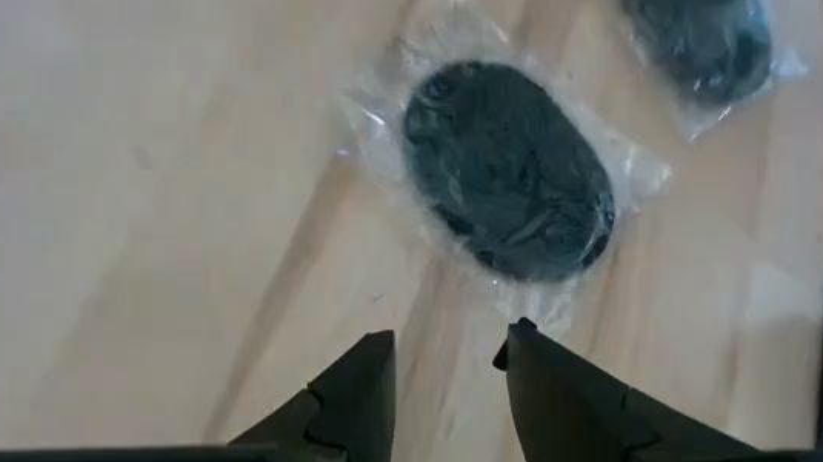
Grasp planning: width of the dark round disc at (506, 170)?
A: 99 mm
B: 57 mm
Answer:
A
Report the depth value at the dark round disc at (506, 170).
A: 311 mm
B: 485 mm
C: 200 mm
D: 128 mm
Answer:
C
